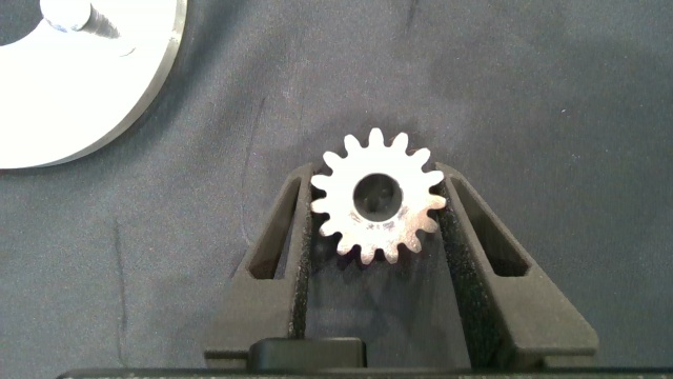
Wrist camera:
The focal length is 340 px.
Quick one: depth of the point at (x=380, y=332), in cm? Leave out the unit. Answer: 13.3
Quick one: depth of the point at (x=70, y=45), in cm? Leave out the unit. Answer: 11.6
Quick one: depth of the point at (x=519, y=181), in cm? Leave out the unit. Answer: 12.5
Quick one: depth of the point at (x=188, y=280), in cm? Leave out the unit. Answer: 13.4
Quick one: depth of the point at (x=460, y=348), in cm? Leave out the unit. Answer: 13.2
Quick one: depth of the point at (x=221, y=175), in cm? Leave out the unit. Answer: 12.9
